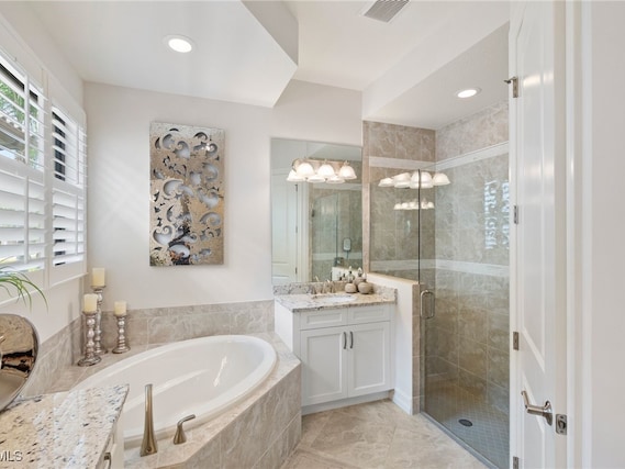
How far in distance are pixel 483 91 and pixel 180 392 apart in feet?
10.6

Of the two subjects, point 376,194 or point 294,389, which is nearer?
point 294,389

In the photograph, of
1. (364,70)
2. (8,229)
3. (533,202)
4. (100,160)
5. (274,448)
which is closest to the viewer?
(533,202)

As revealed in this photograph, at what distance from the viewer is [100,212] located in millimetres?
2227

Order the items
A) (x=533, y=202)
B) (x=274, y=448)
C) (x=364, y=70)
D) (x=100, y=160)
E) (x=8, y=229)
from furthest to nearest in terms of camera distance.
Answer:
(x=364, y=70) > (x=100, y=160) > (x=274, y=448) > (x=8, y=229) > (x=533, y=202)

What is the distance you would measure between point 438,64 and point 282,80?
110cm

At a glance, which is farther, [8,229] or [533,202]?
[8,229]

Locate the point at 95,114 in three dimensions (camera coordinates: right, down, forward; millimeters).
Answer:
(-1665, -914, 2206)

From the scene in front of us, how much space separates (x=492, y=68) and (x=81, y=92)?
9.61ft

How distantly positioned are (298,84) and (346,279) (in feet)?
6.32

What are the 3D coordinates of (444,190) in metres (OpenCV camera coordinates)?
(1.14, -0.38, 2.67)

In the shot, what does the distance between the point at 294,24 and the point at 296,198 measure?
4.36 feet

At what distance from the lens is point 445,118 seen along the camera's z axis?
2.97 metres

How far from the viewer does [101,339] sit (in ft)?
7.29

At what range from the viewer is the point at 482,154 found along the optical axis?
2.47 meters

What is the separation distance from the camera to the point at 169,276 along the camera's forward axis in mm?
2418

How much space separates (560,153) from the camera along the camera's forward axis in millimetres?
735

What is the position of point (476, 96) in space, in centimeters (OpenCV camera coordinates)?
(132, -112, 251)

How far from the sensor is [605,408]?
62 centimetres

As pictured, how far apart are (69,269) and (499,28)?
9.53ft

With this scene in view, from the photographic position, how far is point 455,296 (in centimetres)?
264

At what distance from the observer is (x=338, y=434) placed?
2.19 m

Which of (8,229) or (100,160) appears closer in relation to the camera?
(8,229)
